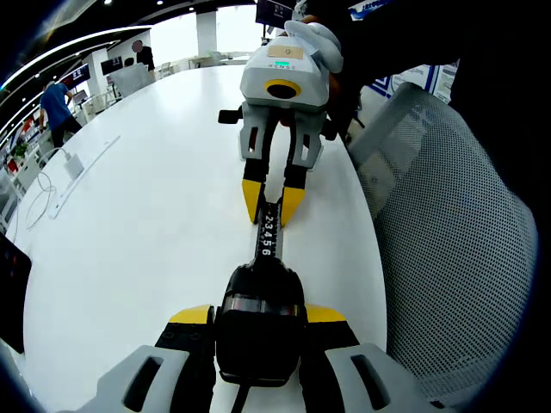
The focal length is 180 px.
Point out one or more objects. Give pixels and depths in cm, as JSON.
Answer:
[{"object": "black tape measure", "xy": [260, 323], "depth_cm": 7.5}]

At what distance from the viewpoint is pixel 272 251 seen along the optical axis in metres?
0.185

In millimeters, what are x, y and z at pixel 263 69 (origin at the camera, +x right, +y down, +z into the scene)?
(-2, -101, 96)

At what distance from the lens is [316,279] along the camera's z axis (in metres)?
0.172

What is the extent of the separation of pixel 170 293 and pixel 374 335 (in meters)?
0.211

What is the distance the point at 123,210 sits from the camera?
0.693 feet

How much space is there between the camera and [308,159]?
17.7cm

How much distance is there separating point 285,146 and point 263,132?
142mm

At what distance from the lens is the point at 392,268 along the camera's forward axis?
19.8 centimetres

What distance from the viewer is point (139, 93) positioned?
750 millimetres

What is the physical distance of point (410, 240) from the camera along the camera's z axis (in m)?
0.183

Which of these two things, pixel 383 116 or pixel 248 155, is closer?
pixel 248 155

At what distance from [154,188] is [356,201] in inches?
11.76

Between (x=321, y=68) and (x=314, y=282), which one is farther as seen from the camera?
(x=314, y=282)

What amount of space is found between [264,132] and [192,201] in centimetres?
12.5

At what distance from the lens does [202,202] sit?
0.224m

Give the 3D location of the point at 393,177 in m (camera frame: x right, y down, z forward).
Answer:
(0.201, -0.063, 0.235)

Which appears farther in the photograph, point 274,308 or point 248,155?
point 248,155
